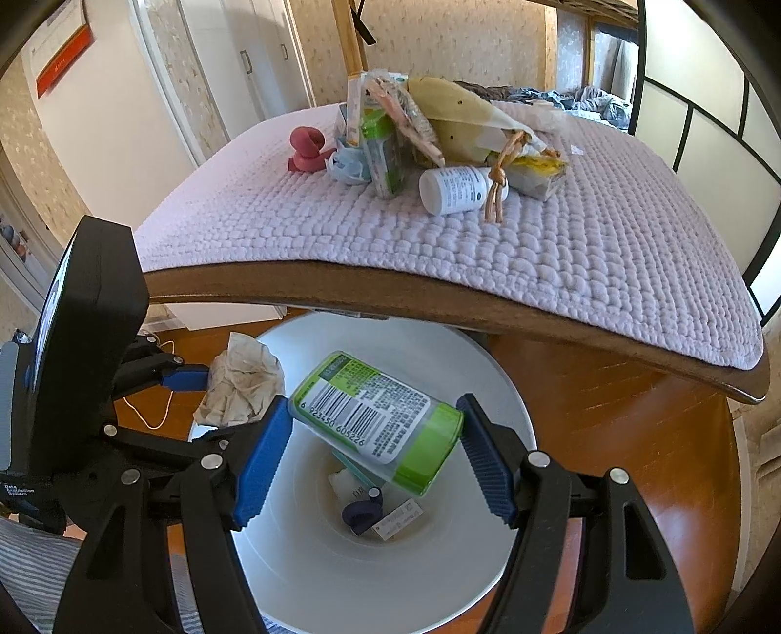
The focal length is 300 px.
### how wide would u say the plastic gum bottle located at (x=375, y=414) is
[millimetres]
A grasp on the plastic gum bottle located at (x=375, y=414) requires a jaw opening of about 34 millimetres.

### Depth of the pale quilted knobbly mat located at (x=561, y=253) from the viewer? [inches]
From the viewpoint of this photo, the pale quilted knobbly mat located at (x=561, y=253) is 6.3 inches away.

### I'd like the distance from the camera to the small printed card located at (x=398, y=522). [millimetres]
In camera coordinates, the small printed card located at (x=398, y=522) has a depth of 349 millimetres.

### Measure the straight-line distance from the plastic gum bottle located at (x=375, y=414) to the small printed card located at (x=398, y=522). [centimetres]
The distance from the plastic gum bottle located at (x=375, y=414) to the small printed card located at (x=398, y=522) is 33.9 centimetres.

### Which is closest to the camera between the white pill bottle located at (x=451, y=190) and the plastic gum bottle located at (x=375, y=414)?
Measured from the camera, the closer of the white pill bottle located at (x=451, y=190) and the plastic gum bottle located at (x=375, y=414) is the plastic gum bottle.

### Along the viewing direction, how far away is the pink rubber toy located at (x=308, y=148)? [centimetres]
The depth of the pink rubber toy located at (x=308, y=148) is 23.3 centimetres.

